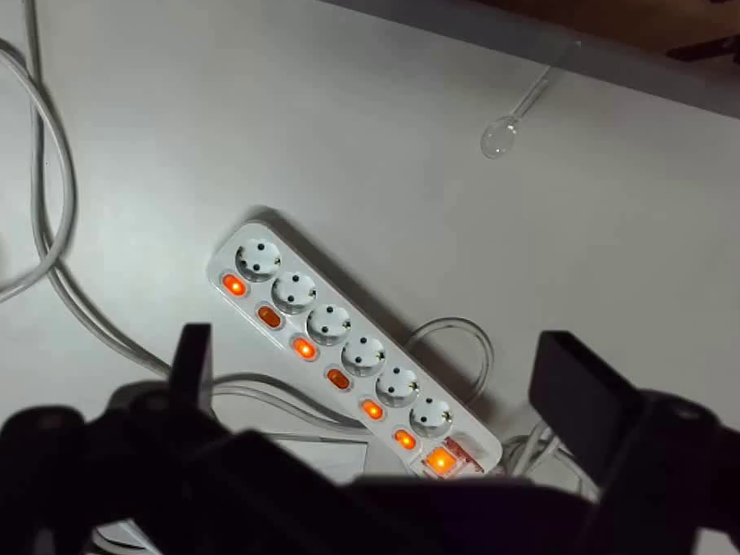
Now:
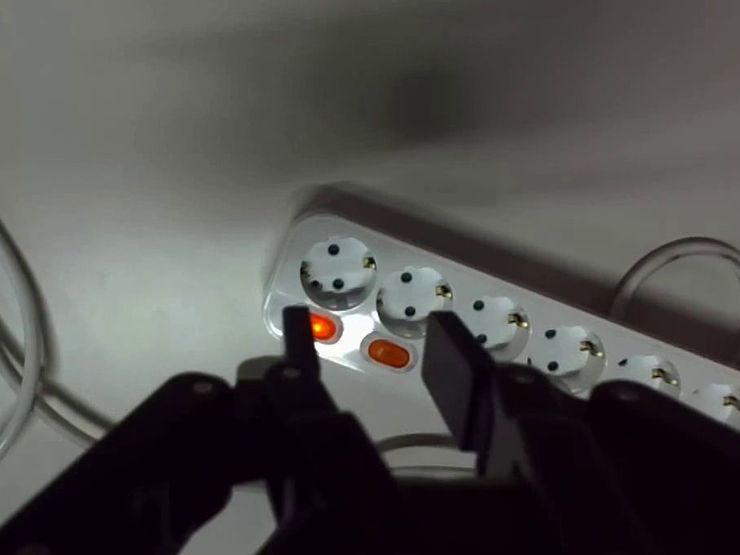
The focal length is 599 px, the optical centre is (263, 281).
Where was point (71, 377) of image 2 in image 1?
[74, 262]
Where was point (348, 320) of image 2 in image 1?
[254, 288]
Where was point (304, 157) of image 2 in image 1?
[264, 187]
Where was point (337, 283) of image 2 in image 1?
[256, 266]
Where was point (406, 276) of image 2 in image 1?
[295, 277]
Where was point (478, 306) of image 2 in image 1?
[329, 309]
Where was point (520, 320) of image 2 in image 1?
[348, 326]
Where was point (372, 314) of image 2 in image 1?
[268, 290]
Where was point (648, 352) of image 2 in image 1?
[410, 369]
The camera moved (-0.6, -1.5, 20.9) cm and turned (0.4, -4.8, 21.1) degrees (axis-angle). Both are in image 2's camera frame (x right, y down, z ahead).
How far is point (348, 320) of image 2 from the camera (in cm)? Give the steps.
Match in image 1: (254, 288)
Lens distortion: small
With the camera's turn undone = (254, 288) rotated by (-0.4, 4.8, -21.1) degrees = (307, 286)
Parallax in x = 307 - 348 = -41 px
Pixels from centre = 307 - 263 = 44 px
Depth = (focal length * move right - pixels from centre * move ahead) / parallax = (599 * (-0.6) - 44 * 20.9) / (-41) = (-359.4 - 919.6) / (-41) = -1279 / (-41) = 31.2 cm
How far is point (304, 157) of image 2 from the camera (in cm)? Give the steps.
Match in image 1: (264, 187)
Lens distortion: small
With the camera's turn undone = (264, 187) rotated by (-0.4, 4.8, -21.1) degrees = (280, 188)
Parallax in y = 188 - 157 = 31 px
Pixels from centre = 188 - 281 = -93 px
Depth = (focal length * move down - pixels from centre * move ahead) / parallax = (599 * (-1.5) - (-93) * 20.9) / 31 = (-898.5 - (-1943.7)) / 31 = 1045.2 / 31 = 33.7 cm
